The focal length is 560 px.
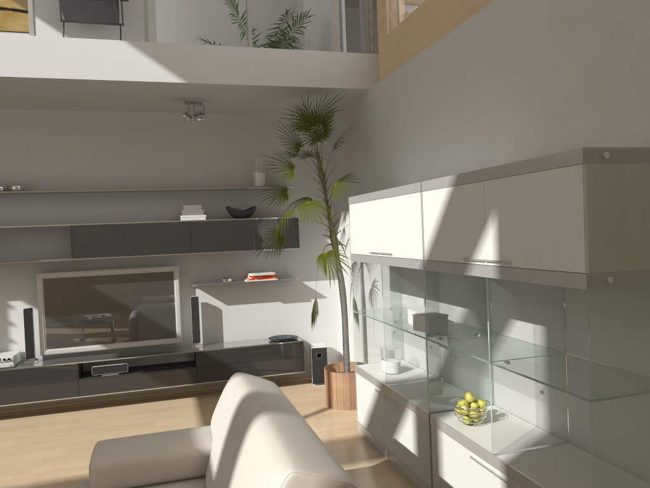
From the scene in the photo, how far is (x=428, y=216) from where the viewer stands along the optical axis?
9.73 feet

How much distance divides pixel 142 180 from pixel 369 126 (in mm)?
2203

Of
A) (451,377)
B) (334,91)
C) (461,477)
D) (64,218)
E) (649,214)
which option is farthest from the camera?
(64,218)

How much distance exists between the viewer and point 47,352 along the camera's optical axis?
5018 millimetres

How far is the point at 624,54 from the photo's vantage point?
218cm

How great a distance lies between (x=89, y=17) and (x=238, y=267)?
2594 millimetres

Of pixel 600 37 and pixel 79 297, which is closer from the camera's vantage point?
pixel 600 37

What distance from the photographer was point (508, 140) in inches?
115

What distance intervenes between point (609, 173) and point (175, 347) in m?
4.38

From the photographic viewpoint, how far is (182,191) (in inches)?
213

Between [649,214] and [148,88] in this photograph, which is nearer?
[649,214]

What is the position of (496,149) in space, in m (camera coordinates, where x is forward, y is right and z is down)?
(3.03, 0.92, -0.51)

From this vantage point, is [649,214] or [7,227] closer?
[649,214]

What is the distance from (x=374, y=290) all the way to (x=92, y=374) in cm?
264

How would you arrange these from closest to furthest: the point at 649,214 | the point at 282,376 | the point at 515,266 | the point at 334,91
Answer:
the point at 649,214 → the point at 515,266 → the point at 334,91 → the point at 282,376

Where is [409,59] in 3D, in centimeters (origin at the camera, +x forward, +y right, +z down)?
(424, 63, -139)

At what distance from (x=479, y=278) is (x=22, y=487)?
3.06 meters

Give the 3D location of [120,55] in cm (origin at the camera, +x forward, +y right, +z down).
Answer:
(422, -153, -141)

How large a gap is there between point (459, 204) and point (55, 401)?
427 centimetres

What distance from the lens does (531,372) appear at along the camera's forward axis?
7.45 feet

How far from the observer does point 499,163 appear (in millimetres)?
3014

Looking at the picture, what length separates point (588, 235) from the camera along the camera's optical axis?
1.87 meters

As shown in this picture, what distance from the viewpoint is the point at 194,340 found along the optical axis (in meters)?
5.34
